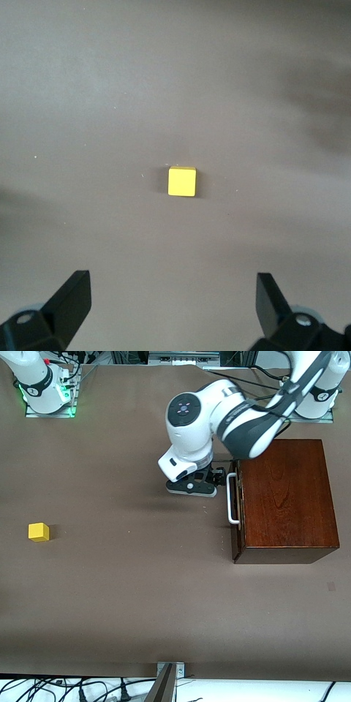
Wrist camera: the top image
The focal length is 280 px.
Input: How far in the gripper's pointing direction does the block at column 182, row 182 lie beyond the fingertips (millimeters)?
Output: 366
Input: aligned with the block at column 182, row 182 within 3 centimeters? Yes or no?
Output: Yes
